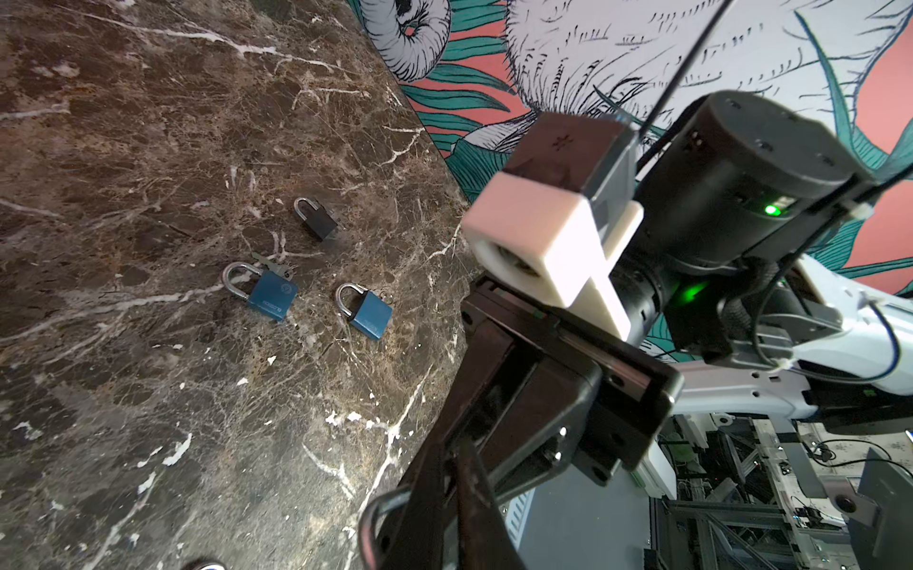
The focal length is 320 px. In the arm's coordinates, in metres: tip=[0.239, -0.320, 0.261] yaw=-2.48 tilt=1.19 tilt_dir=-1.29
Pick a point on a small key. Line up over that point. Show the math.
Small key: at (283, 270)
Where the gripper would land: (222, 482)
Gap right in the picture ≈ -0.004 m
Gap up in the picture ≈ 0.176 m
Picture right, in the arm's axes = (cos(yaw), sin(yaw)) = (cos(-2.48), sin(-2.48)) = (-0.789, -0.614)
Picture up, in the arm's axes = (-sin(yaw), cos(yaw)) = (0.614, -0.789)
Move = gap right * picture right + gap up * picture up = -0.004 * (-0.789, -0.614) + 0.176 * (0.614, -0.789) = (0.111, -0.136) m
Target = tip + move = (0.239, -0.320) + (0.111, -0.136) = (0.350, -0.456) m
Distance to move = sqrt(0.111^2 + (-0.136)^2) = 0.176 m
Lined up to begin with (within 0.02 m)? 0.176 >= 0.02, so no
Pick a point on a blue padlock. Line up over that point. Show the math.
Blue padlock: at (369, 319)
Where the gripper would land: (222, 482)
Gap right in the picture ≈ 0.096 m
Gap up in the picture ≈ 0.152 m
Picture right, in the arm's axes = (cos(yaw), sin(yaw)) = (cos(-2.48), sin(-2.48)) = (-0.789, -0.614)
Picture up, in the arm's axes = (-sin(yaw), cos(yaw)) = (0.614, -0.789)
Move = gap right * picture right + gap up * picture up = 0.096 * (-0.789, -0.614) + 0.152 * (0.614, -0.789) = (0.018, -0.179) m
Target = tip + move = (0.239, -0.320) + (0.018, -0.179) = (0.257, -0.499) m
Distance to move = sqrt(0.018^2 + (-0.179)^2) = 0.180 m
Lined up to begin with (within 0.02 m)? 0.180 >= 0.02, so no
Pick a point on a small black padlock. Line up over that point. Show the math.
Small black padlock: at (318, 222)
Where the gripper would land: (222, 482)
Gap right in the picture ≈ 0.016 m
Gap up in the picture ≈ 0.241 m
Picture right, in the arm's axes = (cos(yaw), sin(yaw)) = (cos(-2.48), sin(-2.48)) = (-0.789, -0.614)
Picture up, in the arm's axes = (-sin(yaw), cos(yaw)) = (0.614, -0.789)
Move = gap right * picture right + gap up * picture up = 0.016 * (-0.789, -0.614) + 0.241 * (0.614, -0.789) = (0.135, -0.200) m
Target = tip + move = (0.239, -0.320) + (0.135, -0.200) = (0.374, -0.520) m
Distance to move = sqrt(0.135^2 + (-0.200)^2) = 0.241 m
Lined up to begin with (within 0.02 m)? 0.241 >= 0.02, so no
